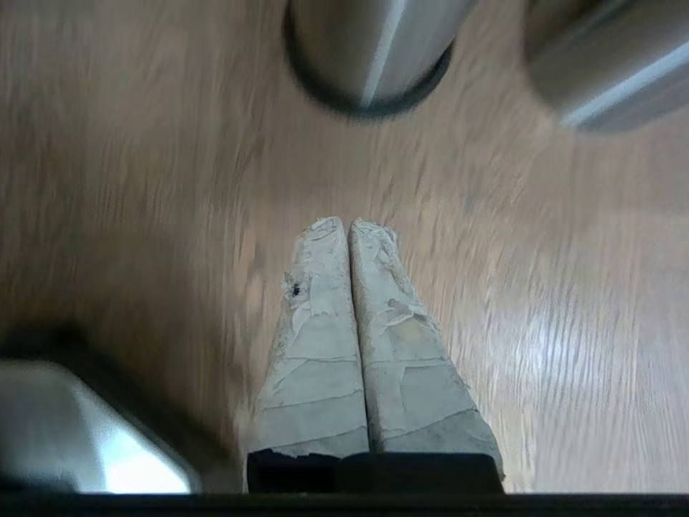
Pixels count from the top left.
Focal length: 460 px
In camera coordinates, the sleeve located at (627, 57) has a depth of 0.52 metres.
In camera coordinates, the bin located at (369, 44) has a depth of 0.47 metres.
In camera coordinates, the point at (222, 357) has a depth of 0.63 metres.
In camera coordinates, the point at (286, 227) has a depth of 0.63 metres.
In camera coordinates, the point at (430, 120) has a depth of 0.65 metres.
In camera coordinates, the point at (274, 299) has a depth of 0.62 metres.
